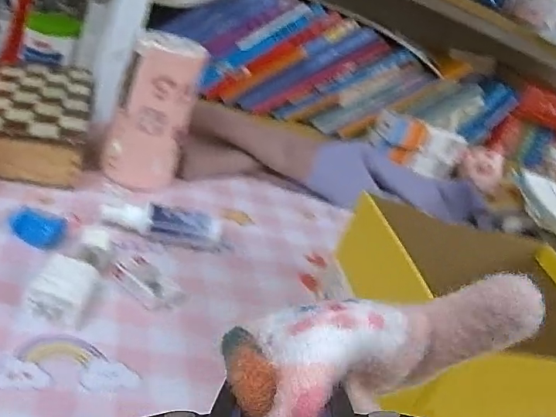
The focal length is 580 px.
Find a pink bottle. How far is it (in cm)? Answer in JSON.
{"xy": [159, 92], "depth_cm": 57.8}
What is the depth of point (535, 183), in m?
0.867
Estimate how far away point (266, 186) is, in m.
0.765
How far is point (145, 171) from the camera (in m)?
0.624
